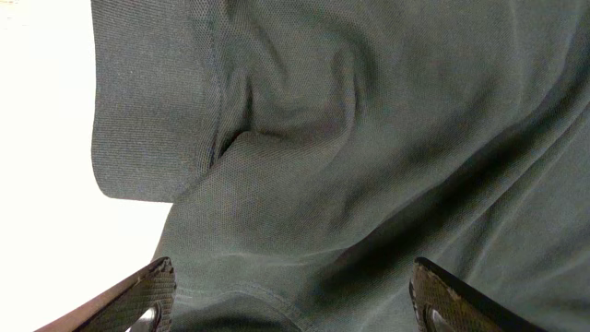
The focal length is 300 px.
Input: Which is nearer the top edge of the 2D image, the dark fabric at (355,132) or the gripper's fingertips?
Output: The dark fabric at (355,132) is closer to the top edge than the gripper's fingertips.
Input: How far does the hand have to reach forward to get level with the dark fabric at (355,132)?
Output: Close to 9cm.
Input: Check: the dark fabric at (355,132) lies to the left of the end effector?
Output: No
